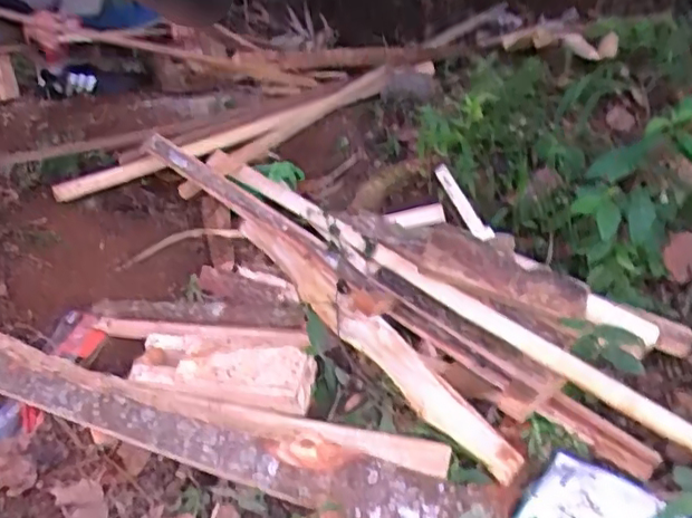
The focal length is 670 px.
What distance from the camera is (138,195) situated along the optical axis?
1.35 metres

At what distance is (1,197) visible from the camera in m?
1.34

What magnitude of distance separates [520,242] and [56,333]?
0.82 m

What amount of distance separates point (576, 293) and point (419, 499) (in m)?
0.35

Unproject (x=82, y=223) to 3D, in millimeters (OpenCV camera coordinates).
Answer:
(-500, -67, 1264)

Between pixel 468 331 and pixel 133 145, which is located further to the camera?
pixel 133 145

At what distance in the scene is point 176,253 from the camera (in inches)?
47.07

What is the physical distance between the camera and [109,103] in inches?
60.44

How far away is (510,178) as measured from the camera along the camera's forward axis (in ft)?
4.16

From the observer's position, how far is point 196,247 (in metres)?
1.25

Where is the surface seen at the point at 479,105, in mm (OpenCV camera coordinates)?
(263, -303, 1317)

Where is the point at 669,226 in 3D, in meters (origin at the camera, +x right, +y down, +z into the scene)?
(0.536, -0.055, 1.106)

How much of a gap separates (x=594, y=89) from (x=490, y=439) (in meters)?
0.87

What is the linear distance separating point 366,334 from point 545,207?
419mm

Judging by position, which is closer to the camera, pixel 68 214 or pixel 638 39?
pixel 68 214

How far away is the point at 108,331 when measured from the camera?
1.10m

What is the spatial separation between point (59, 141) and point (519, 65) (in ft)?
3.55

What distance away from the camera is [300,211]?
3.974 ft

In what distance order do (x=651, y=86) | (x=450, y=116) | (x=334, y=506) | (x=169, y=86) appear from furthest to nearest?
(x=169, y=86) → (x=651, y=86) → (x=450, y=116) → (x=334, y=506)

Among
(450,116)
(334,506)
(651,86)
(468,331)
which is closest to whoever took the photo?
(334,506)

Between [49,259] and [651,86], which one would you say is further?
[651,86]

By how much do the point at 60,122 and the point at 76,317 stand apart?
2.149 feet

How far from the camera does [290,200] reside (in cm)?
122.5
